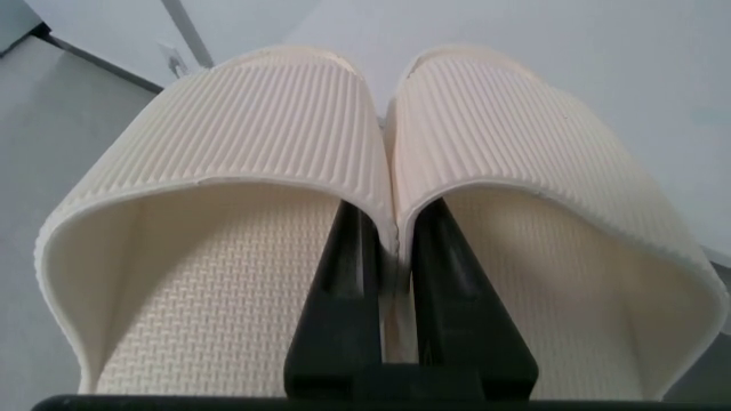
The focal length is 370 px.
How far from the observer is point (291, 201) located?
0.652 ft

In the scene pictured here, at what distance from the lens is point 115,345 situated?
0.512 ft

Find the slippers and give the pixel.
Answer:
[286,136]

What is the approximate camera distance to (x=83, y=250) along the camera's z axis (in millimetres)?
150

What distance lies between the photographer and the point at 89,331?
0.159 metres

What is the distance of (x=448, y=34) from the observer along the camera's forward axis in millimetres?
378
